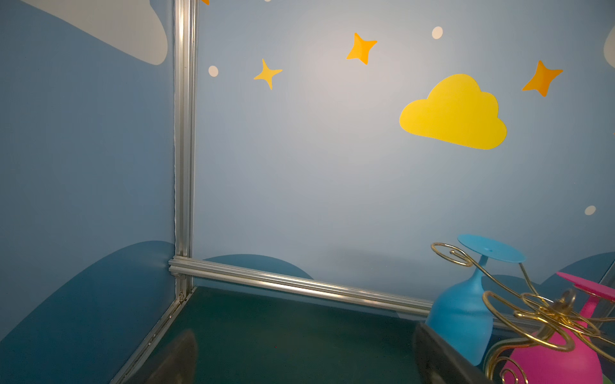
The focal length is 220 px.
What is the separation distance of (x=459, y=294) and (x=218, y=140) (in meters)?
0.537

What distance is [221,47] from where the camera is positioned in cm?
44.4

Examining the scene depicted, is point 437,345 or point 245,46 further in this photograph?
point 245,46

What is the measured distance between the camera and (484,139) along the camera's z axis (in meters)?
0.498

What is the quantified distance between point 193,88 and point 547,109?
77.9 cm

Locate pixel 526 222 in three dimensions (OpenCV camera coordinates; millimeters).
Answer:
(583, 19, 561)

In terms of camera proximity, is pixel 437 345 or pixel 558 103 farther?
pixel 558 103

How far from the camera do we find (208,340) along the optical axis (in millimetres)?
452

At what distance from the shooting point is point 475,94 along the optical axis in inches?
18.47

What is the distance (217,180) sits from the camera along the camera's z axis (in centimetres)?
53.3

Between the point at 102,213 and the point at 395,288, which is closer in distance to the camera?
the point at 102,213

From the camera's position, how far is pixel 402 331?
0.575m

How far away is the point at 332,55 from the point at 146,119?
1.271ft

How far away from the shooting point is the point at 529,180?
52.7cm

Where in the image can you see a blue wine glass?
(462,319)

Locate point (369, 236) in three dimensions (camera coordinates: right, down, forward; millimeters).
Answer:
(179, 59, 577)

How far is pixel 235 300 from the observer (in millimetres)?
558

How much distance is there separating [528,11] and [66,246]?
88.4cm
